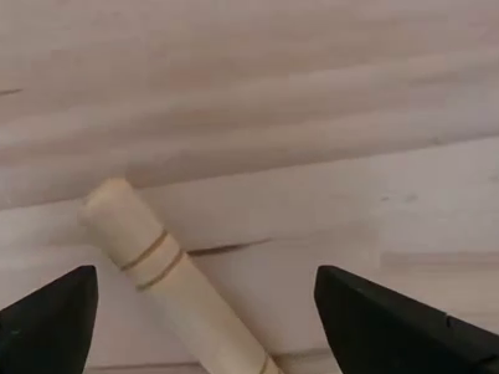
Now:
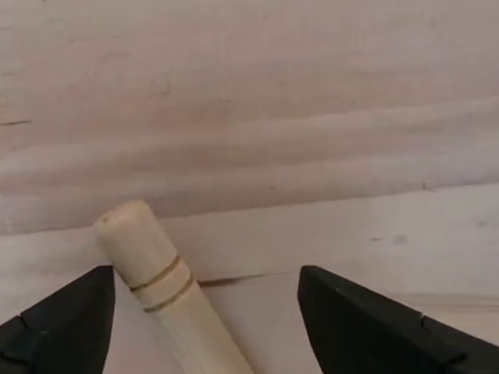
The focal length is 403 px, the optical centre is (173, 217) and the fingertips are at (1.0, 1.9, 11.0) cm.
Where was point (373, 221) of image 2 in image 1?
[379, 180]
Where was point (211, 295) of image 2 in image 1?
[208, 265]
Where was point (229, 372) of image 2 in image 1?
[229, 343]
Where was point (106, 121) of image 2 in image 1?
[99, 86]
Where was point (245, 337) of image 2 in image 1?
[251, 304]
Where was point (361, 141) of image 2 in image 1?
[364, 96]
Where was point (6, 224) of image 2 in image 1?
[5, 197]
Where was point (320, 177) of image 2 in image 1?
[322, 136]
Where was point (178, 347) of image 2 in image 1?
[173, 321]
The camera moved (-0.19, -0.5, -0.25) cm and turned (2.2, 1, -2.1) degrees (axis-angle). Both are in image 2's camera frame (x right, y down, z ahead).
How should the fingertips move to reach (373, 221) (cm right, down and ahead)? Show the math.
Match in image 1: (379, 180)
Lens distortion: small
With the camera's turn undone = (379, 180) rotated by (-2.2, -1, 2.1) degrees = (371, 203)
Parallax in y = 203 - 221 = -18 px
Pixels from centre = 203 - 217 = -14 px
Depth = (focal length * move down - pixels from centre * move ahead) / parallax = (403 * (-0.5) - (-14) * (-0.25)) / (-18) = (-201.5 - 3.5) / (-18) = -205 / (-18) = 11.4 cm
Right of the camera = (x - centre x) * depth / focal length = (373 - 173) * 11.4 / 403 = 5.7 cm
Down from the camera = (y - centre y) * depth / focal length = (221 - 217) * 11.4 / 403 = 0.1 cm
From the fingertips = (right, down, depth) - fingertips = (5.7, 0.1, 11.4) - (1.0, 1.9, 11.0) = (4.7, -1.8, 0.4) cm
Between the fingers? maybe
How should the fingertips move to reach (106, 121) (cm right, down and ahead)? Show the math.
Match in image 1: (99, 86)
Lens distortion: small
With the camera's turn undone = (99, 86) rotated by (-2.2, -1, 2.1) degrees = (97, 100)
Parallax in y = 100 - 121 = -21 px
Pixels from centre = 100 - 217 = -117 px
Depth = (focal length * move down - pixels from centre * move ahead) / parallax = (403 * (-0.5) - (-117) * (-0.25)) / (-21) = (-201.5 - 29.25) / (-21) = -230.75 / (-21) = 11.0 cm
Right of the camera = (x - centre x) * depth / focal length = (106 - 173) * 11.0 / 403 = -1.8 cm
Down from the camera = (y - centre y) * depth / focal length = (121 - 217) * 11.0 / 403 = -2.6 cm
From the fingertips = (right, down, depth) - fingertips = (-1.8, -2.6, 11.0) - (1.0, 1.9, 11.0) = (-2.8, -4.5, 0.0) cm
Between the fingers? no
